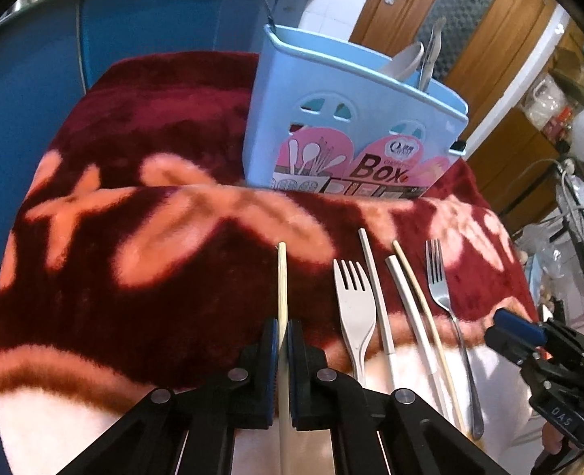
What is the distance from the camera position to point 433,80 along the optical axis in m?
0.17

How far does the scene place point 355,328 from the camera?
0.431 ft

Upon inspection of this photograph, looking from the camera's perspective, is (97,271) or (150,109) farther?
(150,109)

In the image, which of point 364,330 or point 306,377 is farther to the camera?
point 364,330

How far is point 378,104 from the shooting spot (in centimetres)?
12.7

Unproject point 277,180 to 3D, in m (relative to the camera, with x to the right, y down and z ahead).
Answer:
(-0.010, -0.042, 0.180)

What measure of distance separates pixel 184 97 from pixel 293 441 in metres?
0.31

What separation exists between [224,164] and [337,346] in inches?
6.53

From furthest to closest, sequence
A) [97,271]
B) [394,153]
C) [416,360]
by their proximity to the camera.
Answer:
[394,153] > [416,360] > [97,271]

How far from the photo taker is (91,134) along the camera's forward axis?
6.64 inches

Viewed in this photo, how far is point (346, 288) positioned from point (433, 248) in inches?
4.07

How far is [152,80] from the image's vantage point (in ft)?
0.78

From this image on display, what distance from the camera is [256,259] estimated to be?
0.15m

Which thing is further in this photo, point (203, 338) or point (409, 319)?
point (409, 319)

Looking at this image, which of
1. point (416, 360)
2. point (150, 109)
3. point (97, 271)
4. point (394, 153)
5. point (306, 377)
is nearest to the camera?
point (306, 377)

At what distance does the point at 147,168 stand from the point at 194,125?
6.0 centimetres

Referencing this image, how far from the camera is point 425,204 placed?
0.23m

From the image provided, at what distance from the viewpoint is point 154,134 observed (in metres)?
0.19

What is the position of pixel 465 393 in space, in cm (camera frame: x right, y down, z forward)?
(13.9, 11.7, 13.2)

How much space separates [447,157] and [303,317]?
7.16 inches

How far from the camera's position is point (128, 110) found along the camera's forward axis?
19.5 cm

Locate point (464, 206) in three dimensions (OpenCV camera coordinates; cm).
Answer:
(21.1, -4.2, 25.3)

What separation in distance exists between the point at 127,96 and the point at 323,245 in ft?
0.90
